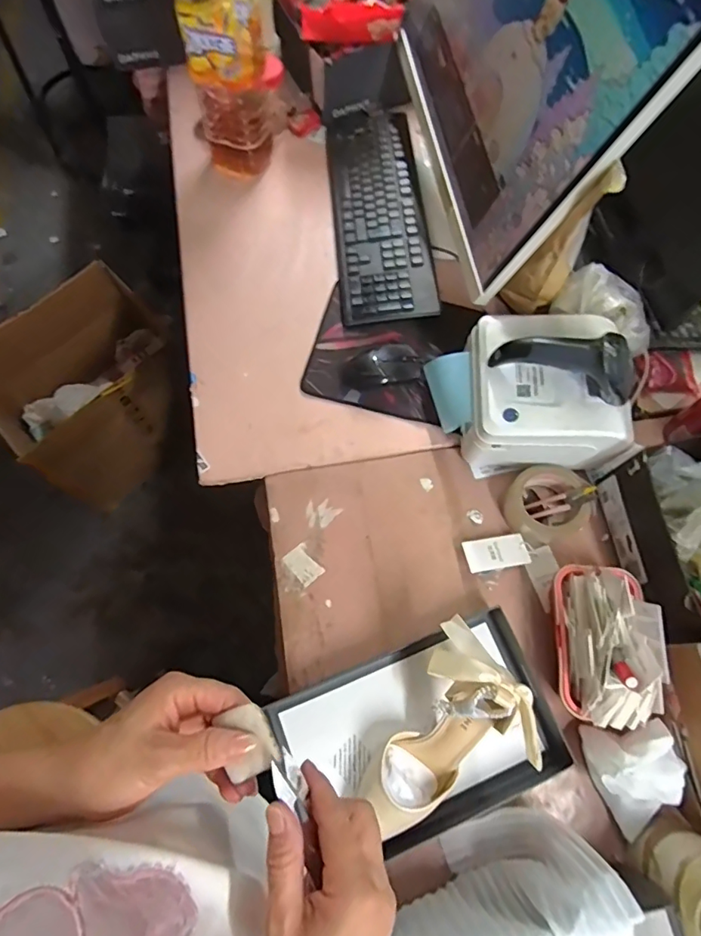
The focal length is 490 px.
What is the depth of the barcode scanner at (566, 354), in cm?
56.3
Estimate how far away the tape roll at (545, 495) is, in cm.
65.0
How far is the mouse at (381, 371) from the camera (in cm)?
72.2
